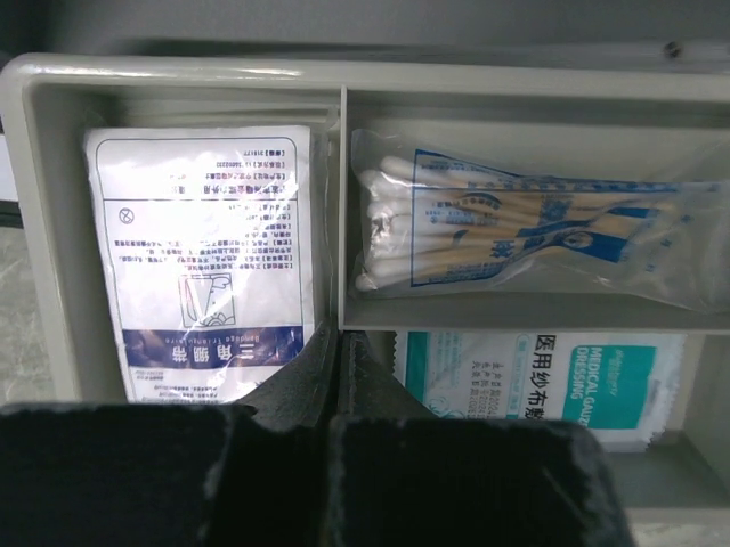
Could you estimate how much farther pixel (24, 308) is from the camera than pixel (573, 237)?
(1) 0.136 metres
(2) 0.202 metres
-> (1)
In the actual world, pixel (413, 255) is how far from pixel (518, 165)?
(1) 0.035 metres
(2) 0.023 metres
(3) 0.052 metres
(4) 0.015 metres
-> (3)
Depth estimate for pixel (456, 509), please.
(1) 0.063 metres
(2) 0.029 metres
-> (2)
